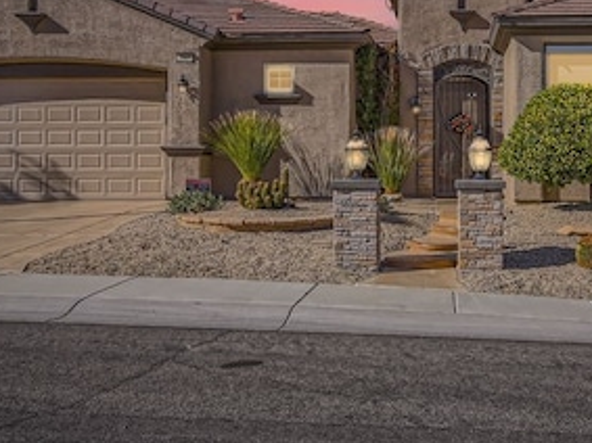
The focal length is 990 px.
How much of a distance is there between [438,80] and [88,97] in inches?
303

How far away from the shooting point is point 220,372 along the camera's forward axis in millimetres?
8034

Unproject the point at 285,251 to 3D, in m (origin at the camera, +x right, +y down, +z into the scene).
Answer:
(-0.13, 0.42, 14.10)

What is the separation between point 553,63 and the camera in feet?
60.6

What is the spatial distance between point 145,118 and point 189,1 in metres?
5.12

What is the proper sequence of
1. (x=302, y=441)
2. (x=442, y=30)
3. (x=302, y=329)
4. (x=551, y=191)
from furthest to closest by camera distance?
1. (x=442, y=30)
2. (x=551, y=191)
3. (x=302, y=329)
4. (x=302, y=441)

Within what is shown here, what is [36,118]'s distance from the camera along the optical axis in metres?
21.3

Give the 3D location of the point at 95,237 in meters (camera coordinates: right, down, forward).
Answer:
(-2.96, 0.21, 15.26)

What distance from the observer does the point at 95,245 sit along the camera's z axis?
14.4m

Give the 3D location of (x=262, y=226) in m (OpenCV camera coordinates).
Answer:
(-0.50, 0.07, 15.47)

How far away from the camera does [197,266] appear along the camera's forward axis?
13242 mm

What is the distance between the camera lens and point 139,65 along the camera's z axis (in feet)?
67.2

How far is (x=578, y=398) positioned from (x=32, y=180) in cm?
1613

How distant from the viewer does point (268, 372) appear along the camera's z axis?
26.3 ft

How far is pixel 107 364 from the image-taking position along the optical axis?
27.3 ft

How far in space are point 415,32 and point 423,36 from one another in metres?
0.22

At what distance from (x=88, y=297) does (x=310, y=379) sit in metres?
4.35

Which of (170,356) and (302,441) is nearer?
(302,441)

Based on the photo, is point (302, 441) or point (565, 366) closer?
point (302, 441)

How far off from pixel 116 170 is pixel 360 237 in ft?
30.8

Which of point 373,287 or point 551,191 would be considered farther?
point 551,191

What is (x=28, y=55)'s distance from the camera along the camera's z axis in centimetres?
2072

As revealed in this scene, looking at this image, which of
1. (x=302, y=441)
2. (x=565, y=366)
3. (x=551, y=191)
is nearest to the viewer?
(x=302, y=441)
